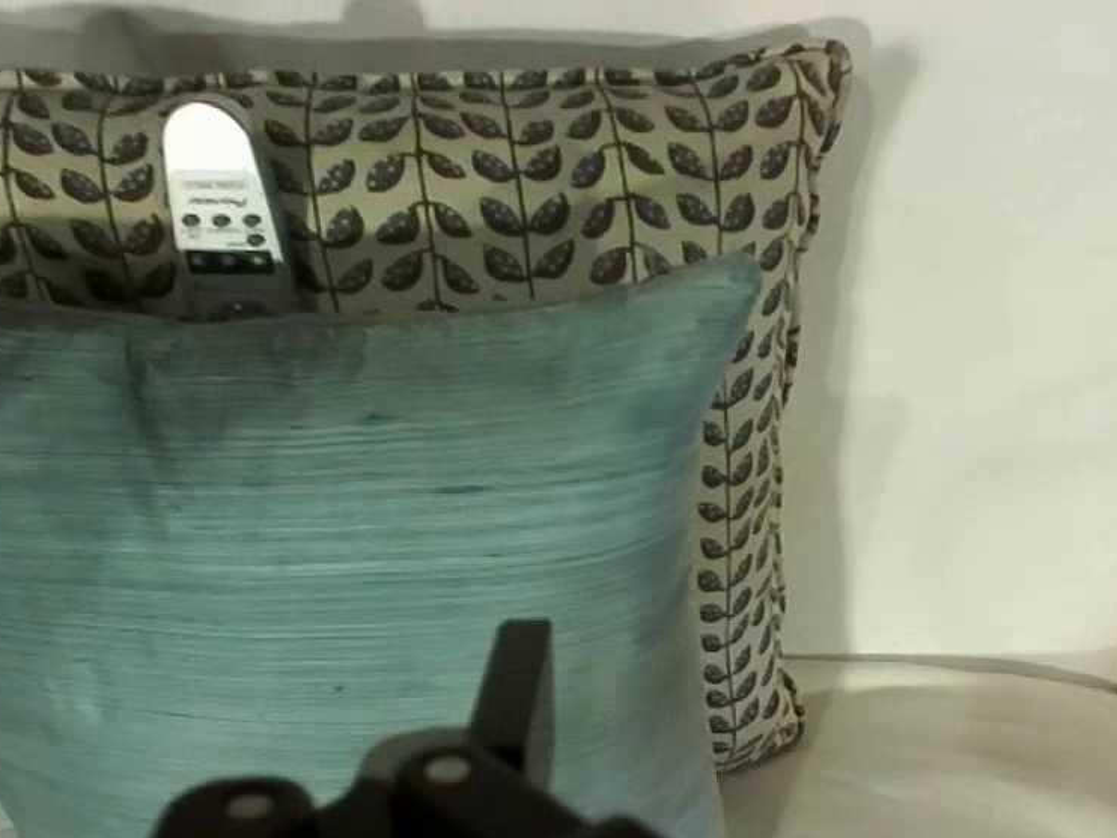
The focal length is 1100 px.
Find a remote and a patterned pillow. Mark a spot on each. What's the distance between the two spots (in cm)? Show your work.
Remote: at (237, 276), depth ≈ 45.6 cm
Patterned pillow: at (483, 185), depth ≈ 46.6 cm
Gap in the image plane ≈ 10.8 cm
Depth gap = 46.6 − 45.6 = 1.0 cm
Distance = √(gap in the image plane² + depth gap²) = √(10.8² + 1.0²) = 10.8 cm
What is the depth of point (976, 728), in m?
0.746
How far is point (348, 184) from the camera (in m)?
0.464
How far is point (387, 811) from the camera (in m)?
0.113
